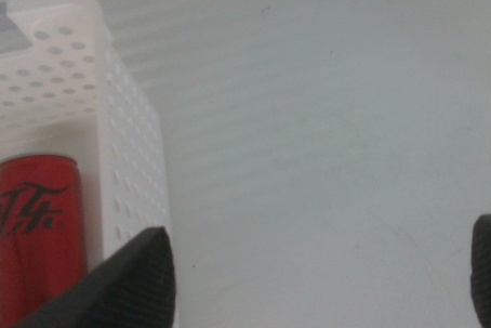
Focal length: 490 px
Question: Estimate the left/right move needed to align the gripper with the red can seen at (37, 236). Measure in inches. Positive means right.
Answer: -7

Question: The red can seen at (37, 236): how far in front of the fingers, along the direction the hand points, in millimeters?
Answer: 169

